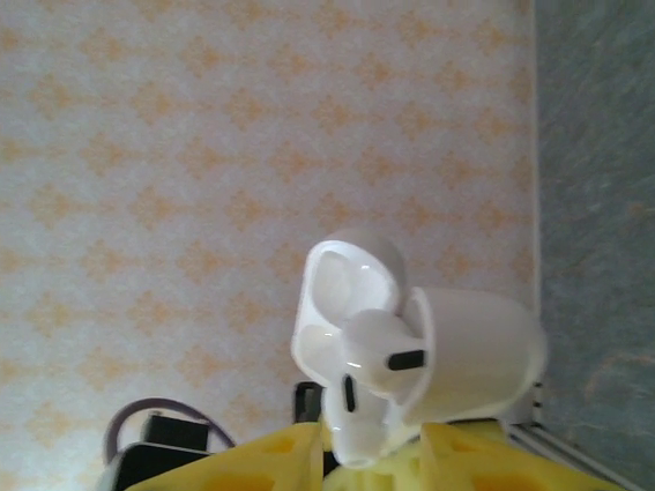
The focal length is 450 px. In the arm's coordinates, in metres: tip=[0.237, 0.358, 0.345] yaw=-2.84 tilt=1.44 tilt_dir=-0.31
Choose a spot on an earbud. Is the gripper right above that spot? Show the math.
Earbud: pixel (382, 352)
Where the gripper would land: (399, 442)
Offset right in the image: about 0.012 m, after correcting for the viewing angle (in raw pixels, the point is left of the landing spot)
Offset up in the image: about 0.018 m
Image right, in the arm's axes = (cos(yaw), sin(yaw)) = (cos(-2.84), sin(-2.84)) = (-0.955, -0.297)
Image up, in the arm's axes = (-sin(yaw), cos(yaw)) = (0.297, -0.955)
Move = offset right * image right + offset up * image up = 0.012 * (-0.955, -0.297) + 0.018 * (0.297, -0.955) = (-0.006, -0.021) m
Goal = tip + move = (0.237, 0.358) + (-0.006, -0.021) = (0.231, 0.337) m
Length of the move = sqrt((-0.006)^2 + (-0.021)^2) = 0.022 m
Lined up (within 0.02 m)? 0.022 >= 0.02, so no
